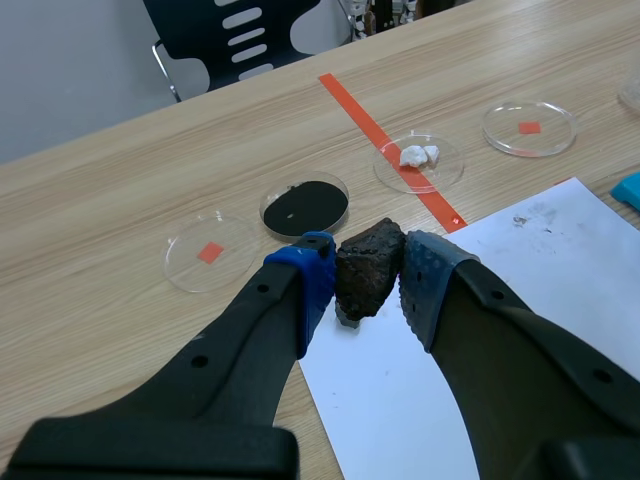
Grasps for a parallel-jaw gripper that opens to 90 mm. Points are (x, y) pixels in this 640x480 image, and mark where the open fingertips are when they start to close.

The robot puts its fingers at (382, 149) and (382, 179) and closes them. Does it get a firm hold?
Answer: No

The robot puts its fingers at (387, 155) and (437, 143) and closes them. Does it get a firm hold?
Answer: No

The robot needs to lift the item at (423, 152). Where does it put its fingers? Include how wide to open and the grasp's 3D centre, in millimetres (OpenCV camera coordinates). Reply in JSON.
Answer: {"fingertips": [[392, 166], [444, 152]], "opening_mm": 55, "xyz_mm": [96, -89, 398]}

